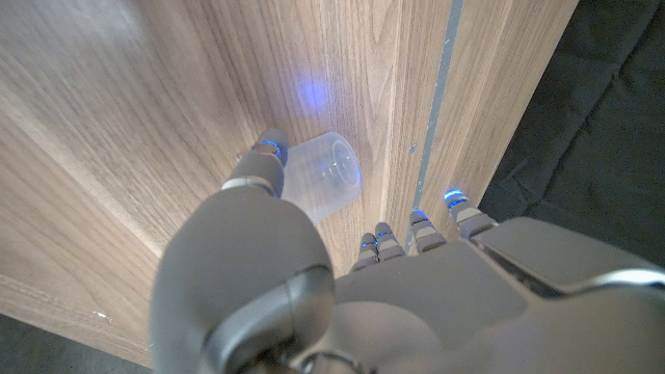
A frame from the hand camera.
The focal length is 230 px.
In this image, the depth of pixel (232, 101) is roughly 18.3 centimeters.
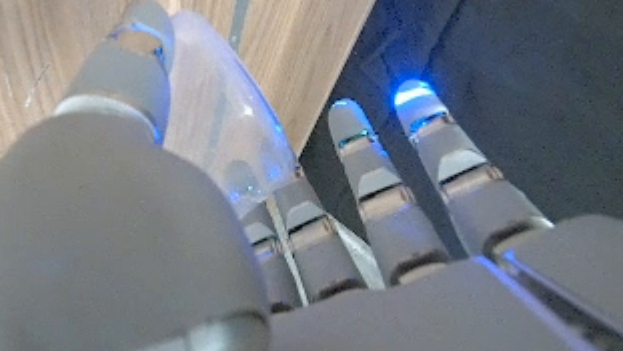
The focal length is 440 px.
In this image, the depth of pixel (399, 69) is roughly 75.6 centimeters.
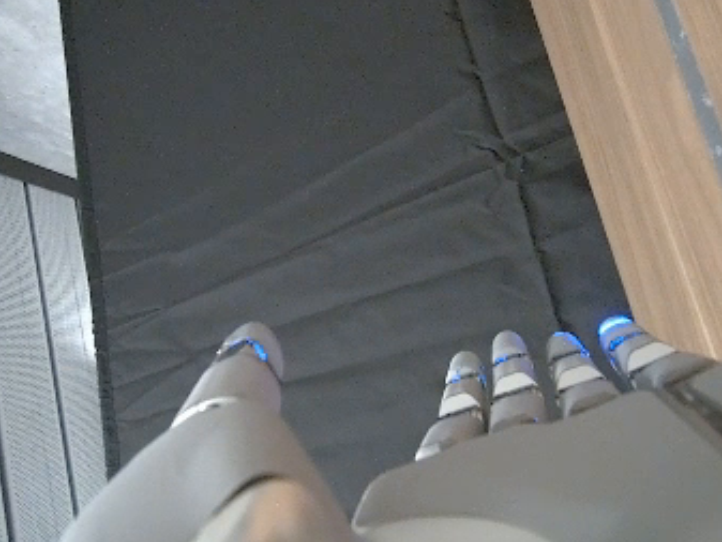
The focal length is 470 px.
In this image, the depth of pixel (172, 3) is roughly 93.0 centimeters.
